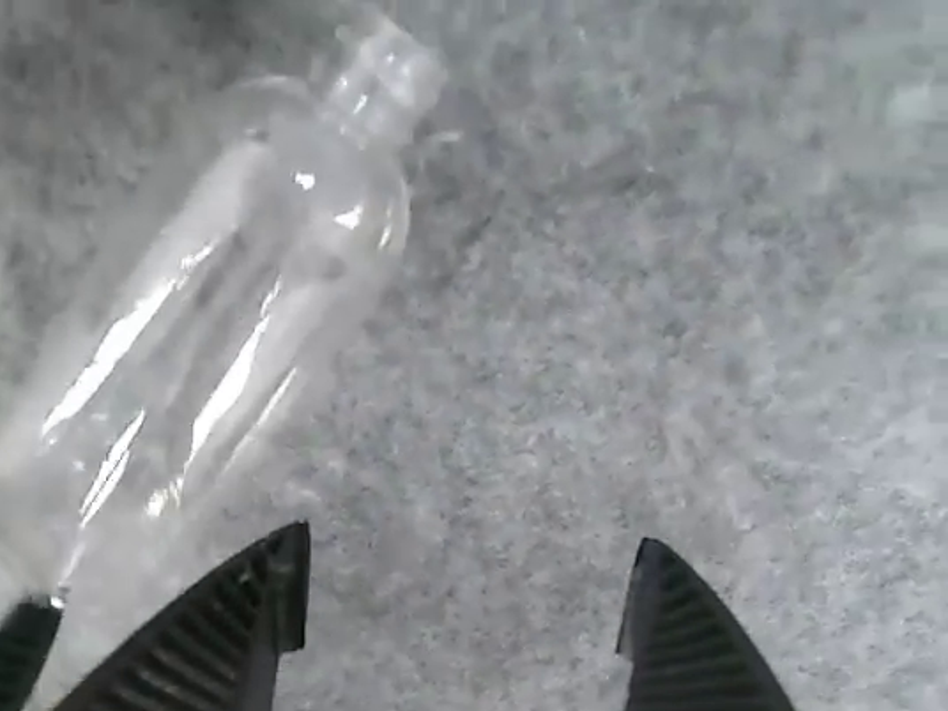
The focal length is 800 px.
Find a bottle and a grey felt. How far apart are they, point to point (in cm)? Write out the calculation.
Bottle: pixel (259, 248), depth ≈ 15.8 cm
Grey felt: pixel (662, 322), depth ≈ 16.1 cm
Gap across the image ≈ 8.2 cm
Depth gap = 16.1 - 15.8 = 0.3 cm
Distance = √(gap across the image² + depth gap²) = √(8.2² + 0.3²) = 8.2 cm
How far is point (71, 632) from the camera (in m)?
0.19
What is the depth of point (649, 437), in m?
0.17
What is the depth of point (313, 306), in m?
0.16
